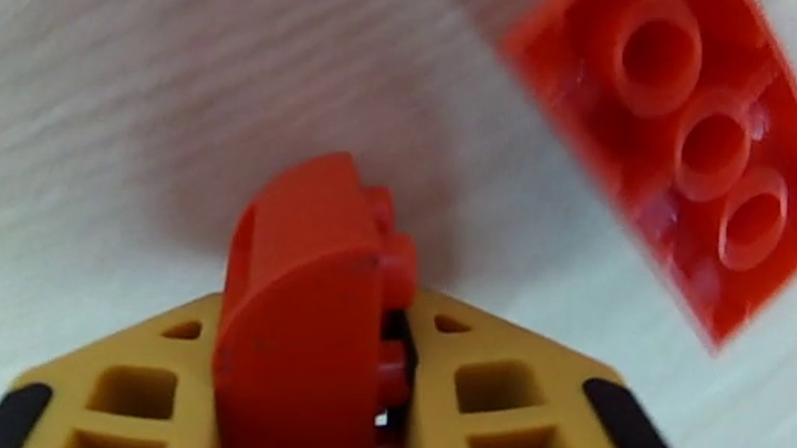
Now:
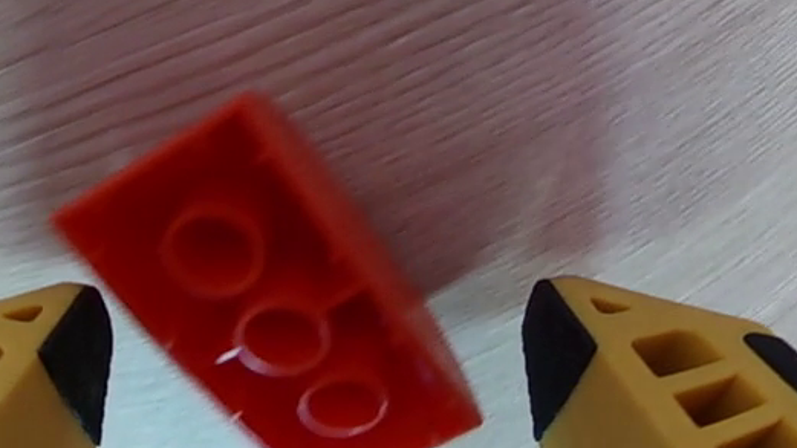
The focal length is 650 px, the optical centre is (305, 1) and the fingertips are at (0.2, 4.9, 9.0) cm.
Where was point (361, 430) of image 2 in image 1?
[767, 247]
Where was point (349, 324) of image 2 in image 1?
[762, 121]
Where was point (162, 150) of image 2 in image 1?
out of view
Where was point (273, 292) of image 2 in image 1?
[707, 97]
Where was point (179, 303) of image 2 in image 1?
[619, 135]
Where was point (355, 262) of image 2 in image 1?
[772, 47]
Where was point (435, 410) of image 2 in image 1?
out of view
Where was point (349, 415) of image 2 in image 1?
[757, 232]
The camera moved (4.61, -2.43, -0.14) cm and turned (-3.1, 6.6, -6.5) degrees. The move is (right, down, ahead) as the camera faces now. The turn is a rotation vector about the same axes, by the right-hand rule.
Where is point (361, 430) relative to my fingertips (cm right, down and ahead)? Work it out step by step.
Same point in image 1: (767, 247)
Lens distortion: too large to triangulate
Depth by eye ≈ 7.9 cm
Right of the camera ≈ 0.8 cm
Down from the camera ≈ 6.4 cm
Offset = (right, down, depth) - fingertips = (0.8, 6.4, 7.9) - (0.2, 4.9, 9.0) = (0.6, 1.5, -1.1) cm
Is that point where the fingertips would close? yes
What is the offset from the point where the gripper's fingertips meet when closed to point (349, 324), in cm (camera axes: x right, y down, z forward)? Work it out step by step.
Same point in image 1: (762, 121)
Lens distortion: too large to triangulate
Depth by eye ≈ 7.9 cm
Right of the camera ≈ 0.6 cm
Down from the camera ≈ 4.3 cm
Offset = (right, down, depth) - fingertips = (0.6, 4.3, 7.9) - (0.2, 4.9, 9.0) = (0.4, -0.6, -1.1) cm
Is that point where the fingertips would close? yes
